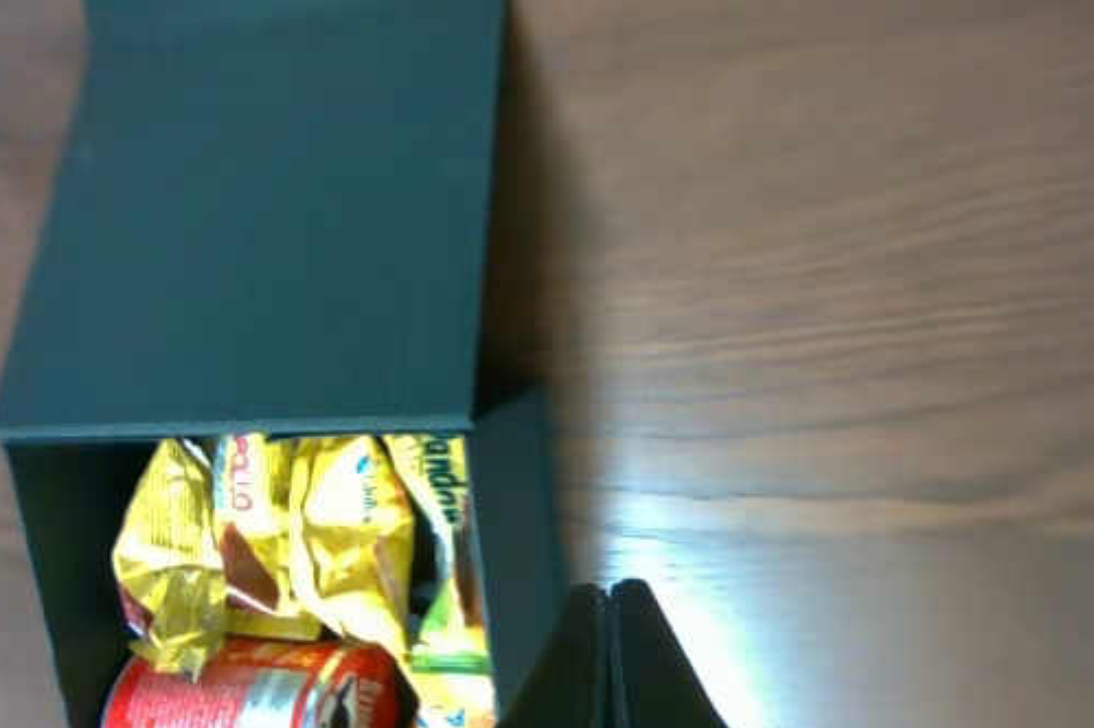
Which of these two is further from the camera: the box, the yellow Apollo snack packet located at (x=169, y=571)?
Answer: the yellow Apollo snack packet
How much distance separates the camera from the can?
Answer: 11.2 inches
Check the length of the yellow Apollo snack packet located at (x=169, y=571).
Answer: 3.7 inches
